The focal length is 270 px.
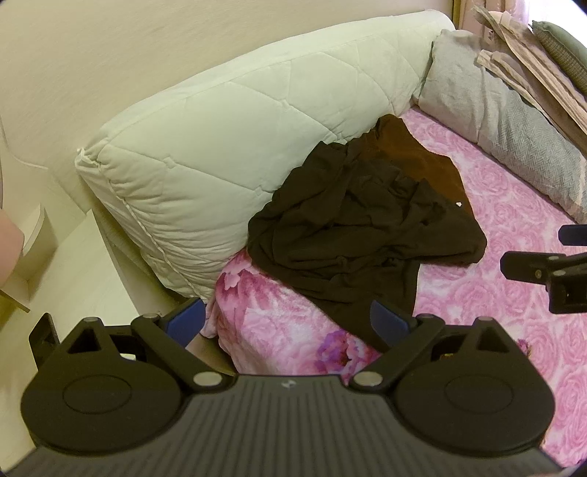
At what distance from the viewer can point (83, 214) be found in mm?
409

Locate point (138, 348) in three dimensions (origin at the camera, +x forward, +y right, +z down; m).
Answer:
(0.082, -0.056, 0.041)

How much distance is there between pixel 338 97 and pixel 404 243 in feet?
1.015

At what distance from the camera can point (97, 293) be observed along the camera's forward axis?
1.042ft

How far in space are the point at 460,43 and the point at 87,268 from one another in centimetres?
109.1

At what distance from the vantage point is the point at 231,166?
0.408 metres

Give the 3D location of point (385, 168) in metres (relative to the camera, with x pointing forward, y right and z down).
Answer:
(0.495, 0.181, -0.129)

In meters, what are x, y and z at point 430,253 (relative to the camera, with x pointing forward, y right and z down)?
(0.422, 0.236, 0.031)

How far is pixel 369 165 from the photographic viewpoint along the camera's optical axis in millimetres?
504

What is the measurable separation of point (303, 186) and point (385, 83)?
0.362 m

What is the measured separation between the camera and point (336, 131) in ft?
1.700

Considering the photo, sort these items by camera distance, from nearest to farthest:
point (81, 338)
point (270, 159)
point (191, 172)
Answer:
point (81, 338), point (191, 172), point (270, 159)

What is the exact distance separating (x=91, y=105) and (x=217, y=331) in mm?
497

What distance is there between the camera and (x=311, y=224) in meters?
0.465

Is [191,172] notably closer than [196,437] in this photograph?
No

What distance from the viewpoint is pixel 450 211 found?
442 millimetres

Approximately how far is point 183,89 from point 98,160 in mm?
167

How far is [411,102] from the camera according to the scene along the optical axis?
2.295 feet

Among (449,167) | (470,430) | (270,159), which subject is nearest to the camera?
(470,430)

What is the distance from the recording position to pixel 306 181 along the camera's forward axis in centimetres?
47.4

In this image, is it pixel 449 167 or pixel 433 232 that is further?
pixel 449 167

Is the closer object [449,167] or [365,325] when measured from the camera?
[365,325]

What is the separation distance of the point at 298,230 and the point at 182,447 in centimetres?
44.1
